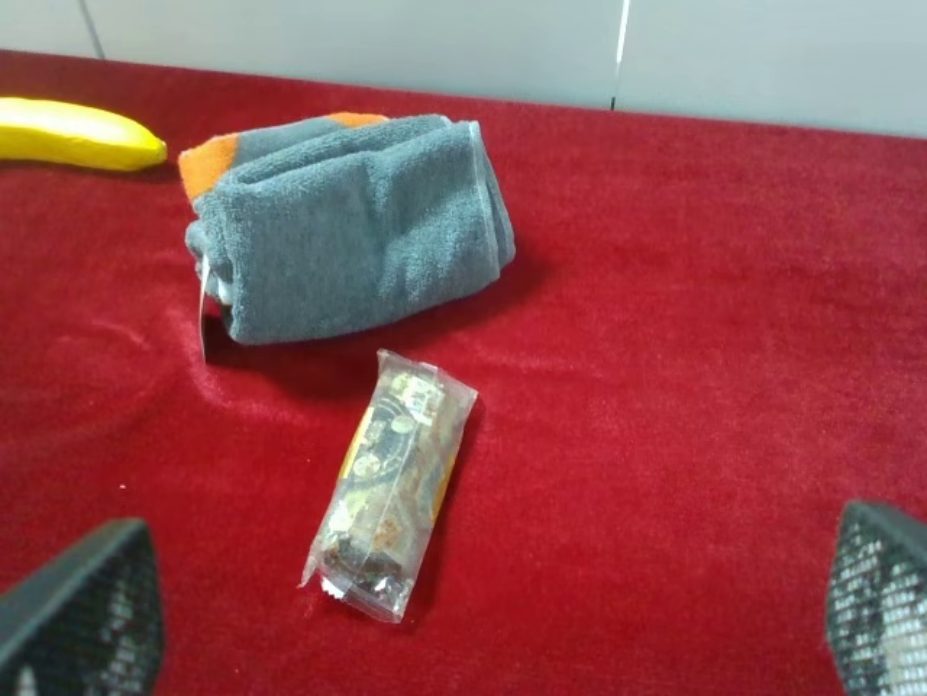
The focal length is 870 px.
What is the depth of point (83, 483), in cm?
44.4
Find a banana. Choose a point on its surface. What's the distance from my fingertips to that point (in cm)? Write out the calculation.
Where the fingertips would meet: pixel (494, 577), depth ≈ 12.0 cm
Banana: pixel (49, 131), depth ≈ 58.3 cm
Ahead = object depth − fingertip depth = 58.3 − 12.0 = 46.3 cm
Right of the fingertips ≈ -27.6 cm
Down from the fingertips ≈ -17.8 cm
Straight-line distance = √(ahead² + right² + down²) = √(46.3² + (-27.6)² + (-17.8)²) = 56.8 cm
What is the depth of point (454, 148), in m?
0.480
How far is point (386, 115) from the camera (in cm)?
65.4
